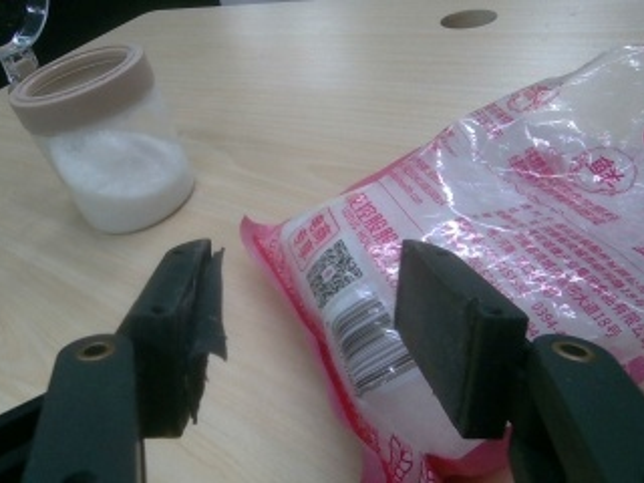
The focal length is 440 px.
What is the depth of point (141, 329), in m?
0.069
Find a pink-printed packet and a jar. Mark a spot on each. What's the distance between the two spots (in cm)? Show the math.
Pink-printed packet: pixel (546, 188), depth ≈ 15.5 cm
Jar: pixel (85, 103), depth ≈ 22.5 cm
Offset in the image plane ≈ 19.9 cm
Depth offset = 22.5 − 15.5 = 7.0 cm
Distance = √(offset in the image plane² + depth offset²) = √(19.9² + 7.0²) = 21.1 cm
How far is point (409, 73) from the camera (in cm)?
35.6
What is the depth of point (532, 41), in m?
0.350
